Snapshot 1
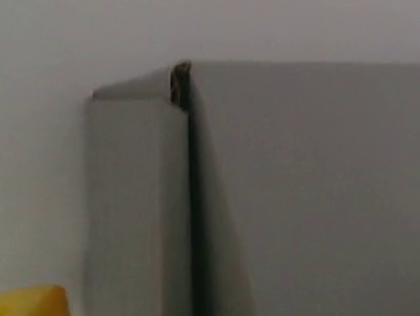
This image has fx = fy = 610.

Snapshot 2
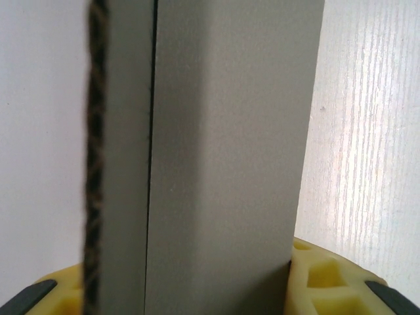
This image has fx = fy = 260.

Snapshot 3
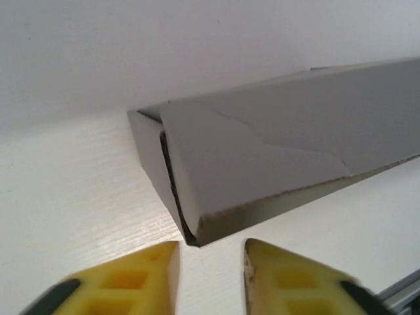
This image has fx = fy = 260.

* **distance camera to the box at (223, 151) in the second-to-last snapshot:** 62 mm
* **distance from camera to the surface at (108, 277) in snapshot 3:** 66 mm
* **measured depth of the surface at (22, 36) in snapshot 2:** 169 mm
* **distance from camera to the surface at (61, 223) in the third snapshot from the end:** 133 mm
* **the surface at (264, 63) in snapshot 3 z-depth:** 201 mm
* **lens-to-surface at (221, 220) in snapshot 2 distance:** 66 mm
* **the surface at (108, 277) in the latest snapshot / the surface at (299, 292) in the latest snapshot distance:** 48 mm
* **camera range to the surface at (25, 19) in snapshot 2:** 168 mm
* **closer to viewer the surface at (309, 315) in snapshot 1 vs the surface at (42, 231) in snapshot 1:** the surface at (309, 315) in snapshot 1
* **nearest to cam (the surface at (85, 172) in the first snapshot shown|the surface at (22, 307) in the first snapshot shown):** the surface at (22, 307) in the first snapshot shown
